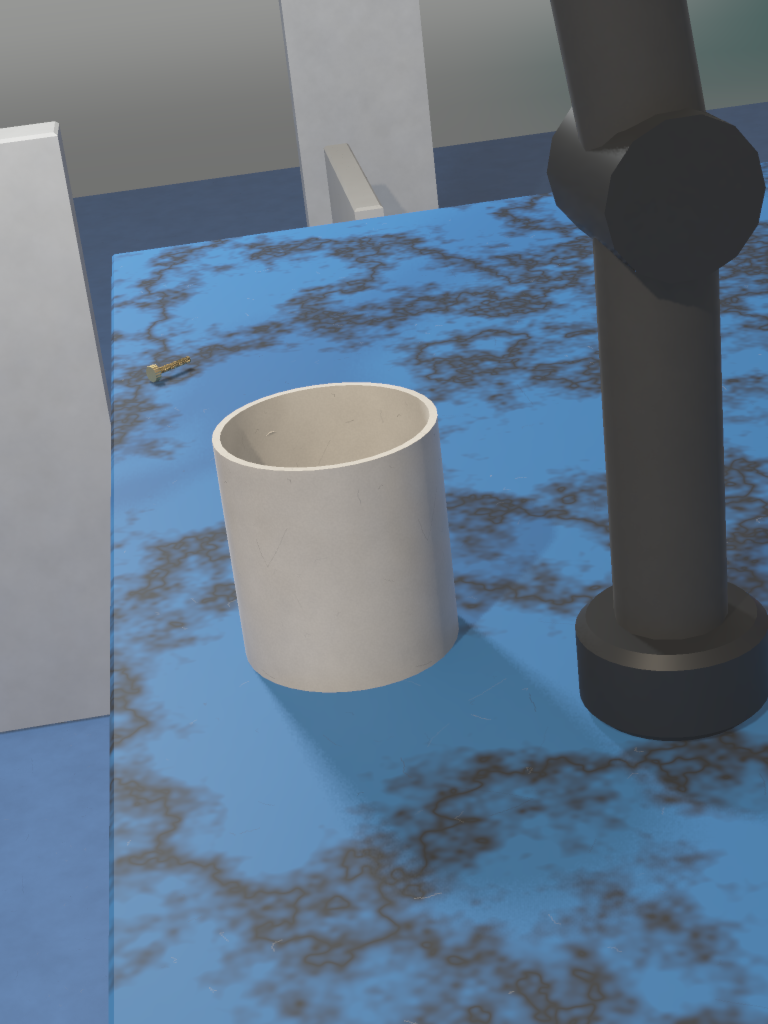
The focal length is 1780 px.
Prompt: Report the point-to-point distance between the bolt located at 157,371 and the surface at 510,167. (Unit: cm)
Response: Around 389.1 centimetres.

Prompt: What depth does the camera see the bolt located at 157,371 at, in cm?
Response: 101.3 centimetres, roughly.

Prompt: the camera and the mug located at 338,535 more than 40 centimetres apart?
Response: yes

